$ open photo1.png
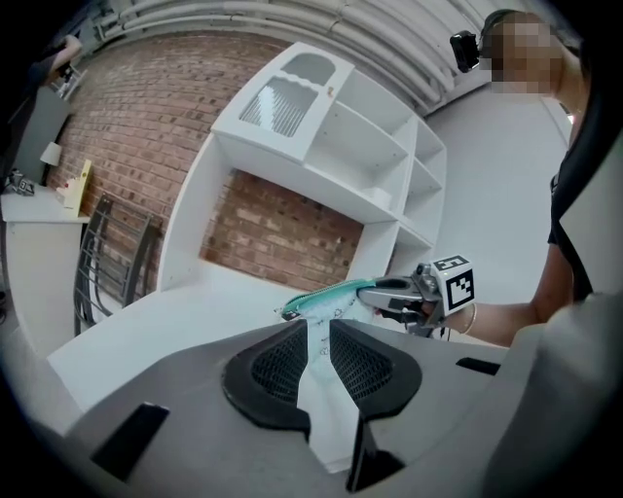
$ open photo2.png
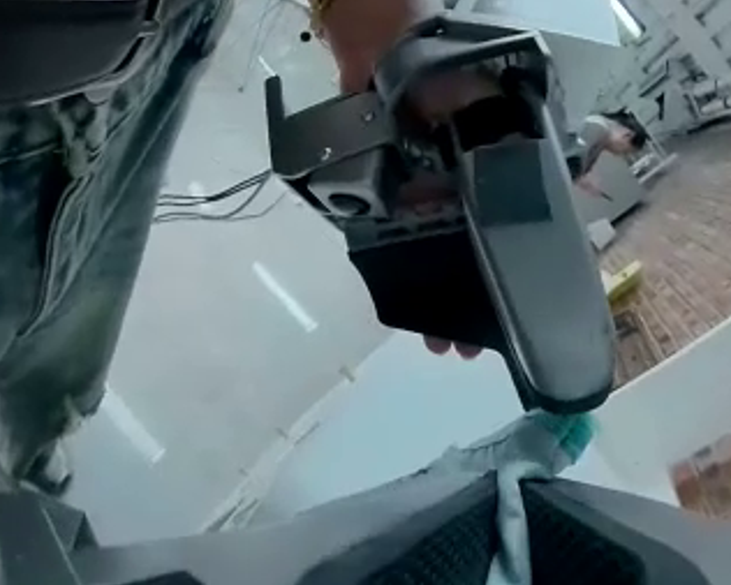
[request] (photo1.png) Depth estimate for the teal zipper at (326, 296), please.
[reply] Approximately 24 cm.
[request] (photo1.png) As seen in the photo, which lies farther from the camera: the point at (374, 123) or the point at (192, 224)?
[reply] The point at (374, 123) is more distant.
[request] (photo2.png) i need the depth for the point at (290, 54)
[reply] Roughly 214 cm.
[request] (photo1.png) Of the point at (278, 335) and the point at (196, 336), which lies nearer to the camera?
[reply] Looks like the point at (278, 335).
